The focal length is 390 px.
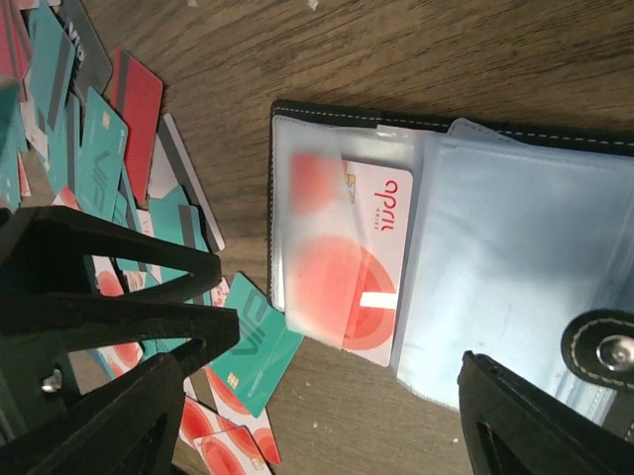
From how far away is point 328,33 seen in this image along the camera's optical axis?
15.0 cm

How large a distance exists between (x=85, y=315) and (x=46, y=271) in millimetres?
41

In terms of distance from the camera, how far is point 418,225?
13.6 cm

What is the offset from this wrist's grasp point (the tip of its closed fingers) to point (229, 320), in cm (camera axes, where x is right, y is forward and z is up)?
(-3.5, 5.6, 0.2)

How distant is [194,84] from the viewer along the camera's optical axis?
20.5cm

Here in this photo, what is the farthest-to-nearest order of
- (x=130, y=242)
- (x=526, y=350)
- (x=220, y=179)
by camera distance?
1. (x=220, y=179)
2. (x=130, y=242)
3. (x=526, y=350)

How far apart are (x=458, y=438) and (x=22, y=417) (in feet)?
0.519

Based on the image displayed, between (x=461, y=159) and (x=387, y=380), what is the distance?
10.7 cm

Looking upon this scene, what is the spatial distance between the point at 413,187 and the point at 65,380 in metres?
0.133

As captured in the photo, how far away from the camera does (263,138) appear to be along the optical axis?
18.5 cm

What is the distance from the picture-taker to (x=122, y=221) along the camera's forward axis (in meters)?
0.287

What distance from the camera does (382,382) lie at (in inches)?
7.03

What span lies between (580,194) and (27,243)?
0.181 metres

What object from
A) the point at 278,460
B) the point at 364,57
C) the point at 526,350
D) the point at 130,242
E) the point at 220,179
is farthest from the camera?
the point at 278,460

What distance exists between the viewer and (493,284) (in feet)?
0.396

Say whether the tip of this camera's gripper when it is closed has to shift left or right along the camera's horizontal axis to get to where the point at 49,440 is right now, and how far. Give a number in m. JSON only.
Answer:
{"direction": "left", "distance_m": 0.041}

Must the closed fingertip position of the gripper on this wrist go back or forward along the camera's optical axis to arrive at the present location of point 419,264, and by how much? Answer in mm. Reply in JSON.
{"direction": "forward", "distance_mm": 44}

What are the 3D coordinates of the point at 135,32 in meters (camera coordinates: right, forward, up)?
(-0.106, 0.225, 0.121)

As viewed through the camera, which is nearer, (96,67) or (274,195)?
(274,195)

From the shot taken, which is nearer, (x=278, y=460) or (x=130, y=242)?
(x=130, y=242)

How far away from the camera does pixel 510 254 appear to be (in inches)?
4.53

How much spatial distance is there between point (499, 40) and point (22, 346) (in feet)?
0.545

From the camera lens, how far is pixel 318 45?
0.507ft

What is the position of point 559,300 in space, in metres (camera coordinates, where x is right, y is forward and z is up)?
(0.071, 0.112, -0.018)

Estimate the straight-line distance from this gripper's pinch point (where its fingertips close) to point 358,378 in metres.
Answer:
0.100

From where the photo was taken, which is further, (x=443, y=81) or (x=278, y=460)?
(x=278, y=460)

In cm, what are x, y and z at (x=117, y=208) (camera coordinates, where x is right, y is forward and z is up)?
(-14.7, 28.6, 2.2)
